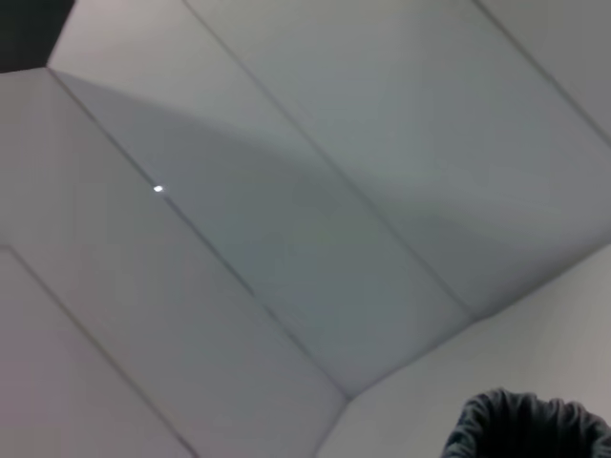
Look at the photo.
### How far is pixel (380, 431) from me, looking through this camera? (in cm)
100.6

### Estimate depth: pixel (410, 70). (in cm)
95.0

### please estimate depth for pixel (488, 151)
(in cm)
94.2

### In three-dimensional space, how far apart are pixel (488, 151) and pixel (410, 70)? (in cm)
18.4

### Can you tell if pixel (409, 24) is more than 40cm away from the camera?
yes

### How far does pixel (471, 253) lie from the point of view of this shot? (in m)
1.037

